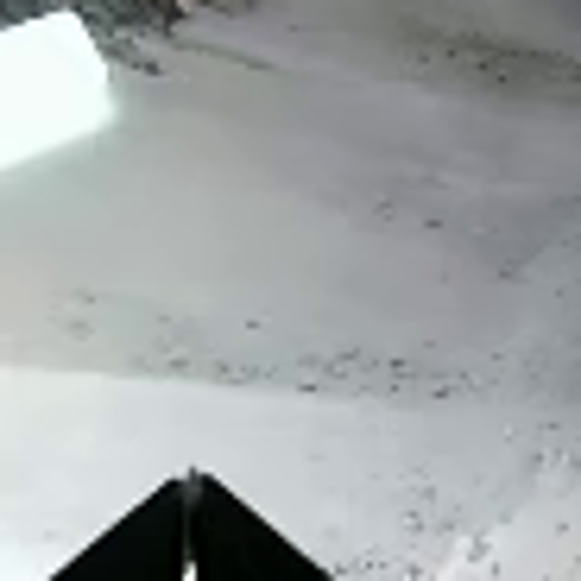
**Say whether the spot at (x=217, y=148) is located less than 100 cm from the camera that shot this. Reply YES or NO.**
YES.

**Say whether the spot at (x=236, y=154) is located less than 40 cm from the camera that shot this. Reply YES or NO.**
NO.

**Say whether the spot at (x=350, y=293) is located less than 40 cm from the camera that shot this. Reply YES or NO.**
NO.

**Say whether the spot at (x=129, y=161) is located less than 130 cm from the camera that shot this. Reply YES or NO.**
YES.

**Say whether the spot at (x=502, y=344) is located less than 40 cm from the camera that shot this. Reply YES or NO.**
NO.

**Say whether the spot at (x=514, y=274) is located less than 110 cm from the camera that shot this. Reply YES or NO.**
YES.

